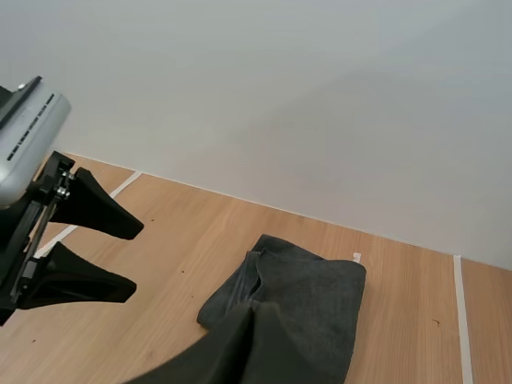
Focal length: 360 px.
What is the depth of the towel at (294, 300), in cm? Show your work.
Real size ≈ 18.3 cm
Edge pixels: (232, 274), (355, 326)
Size in the image = √((355 - 232)² + (326 - 274)²) = 134 px
Depth = focal length × real size / size in the image = 360 × 18.3 / 134 = 49.2 cm
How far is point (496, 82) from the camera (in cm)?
43.5
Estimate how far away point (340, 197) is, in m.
0.603
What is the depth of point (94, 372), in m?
0.393
